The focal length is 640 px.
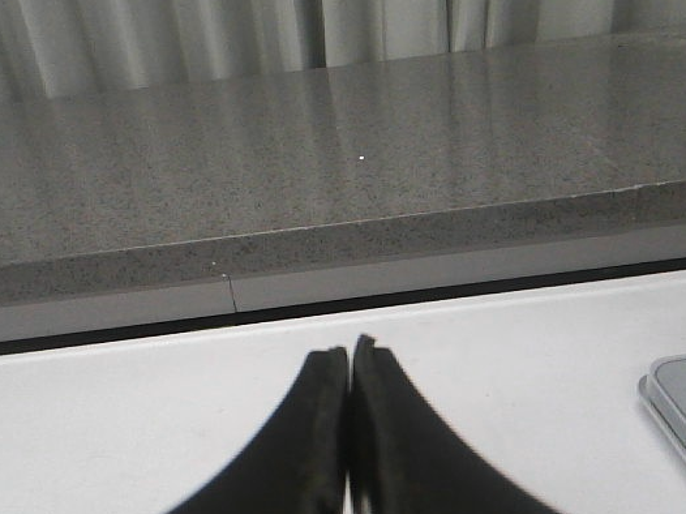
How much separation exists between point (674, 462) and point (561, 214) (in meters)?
0.228

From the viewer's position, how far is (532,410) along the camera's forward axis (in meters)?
0.476

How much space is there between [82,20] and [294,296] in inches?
29.71

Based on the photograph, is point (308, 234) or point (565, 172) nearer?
point (308, 234)

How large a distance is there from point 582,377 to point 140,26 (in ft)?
2.972

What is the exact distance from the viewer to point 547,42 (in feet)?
3.679

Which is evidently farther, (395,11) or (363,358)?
(395,11)

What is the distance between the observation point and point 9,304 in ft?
1.921

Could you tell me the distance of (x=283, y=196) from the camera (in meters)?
0.631

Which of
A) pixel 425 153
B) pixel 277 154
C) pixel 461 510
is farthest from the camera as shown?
pixel 277 154

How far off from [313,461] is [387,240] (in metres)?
0.495

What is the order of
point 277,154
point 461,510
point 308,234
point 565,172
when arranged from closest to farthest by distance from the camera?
point 461,510
point 308,234
point 565,172
point 277,154

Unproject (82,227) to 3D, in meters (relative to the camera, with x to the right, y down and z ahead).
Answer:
(-0.247, -0.028, 0.613)

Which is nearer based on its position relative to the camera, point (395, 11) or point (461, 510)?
point (461, 510)

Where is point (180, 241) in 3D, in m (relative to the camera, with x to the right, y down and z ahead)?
(-0.143, -0.013, 0.566)

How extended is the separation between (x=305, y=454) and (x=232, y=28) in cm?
109.9

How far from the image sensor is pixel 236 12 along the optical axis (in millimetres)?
1081

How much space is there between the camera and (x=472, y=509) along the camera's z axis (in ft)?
0.226

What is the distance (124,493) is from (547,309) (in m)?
0.378

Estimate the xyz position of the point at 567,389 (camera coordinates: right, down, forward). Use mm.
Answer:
(171, 101, 491)

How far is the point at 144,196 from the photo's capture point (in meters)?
0.670

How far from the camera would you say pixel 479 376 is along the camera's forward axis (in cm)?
51.3

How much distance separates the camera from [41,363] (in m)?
0.589
